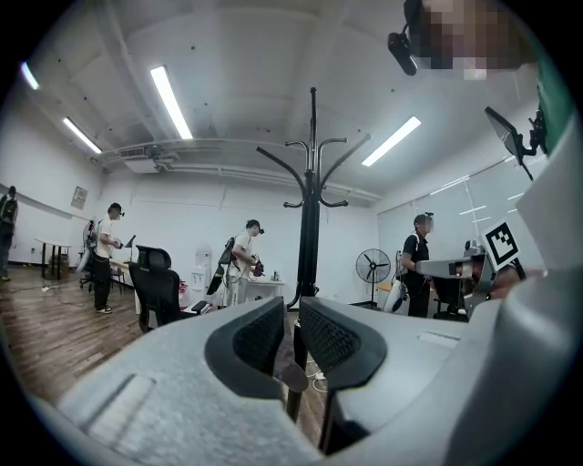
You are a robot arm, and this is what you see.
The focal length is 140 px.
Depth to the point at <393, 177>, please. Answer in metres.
about 2.908 metres
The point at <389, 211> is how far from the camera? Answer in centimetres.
about 301.4 centimetres
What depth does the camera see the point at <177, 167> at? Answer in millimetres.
about 2332 millimetres
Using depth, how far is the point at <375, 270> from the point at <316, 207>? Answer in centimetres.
about 330.3 centimetres
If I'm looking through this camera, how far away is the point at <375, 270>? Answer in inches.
about 113.7 inches
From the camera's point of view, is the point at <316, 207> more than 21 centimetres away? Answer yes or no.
yes
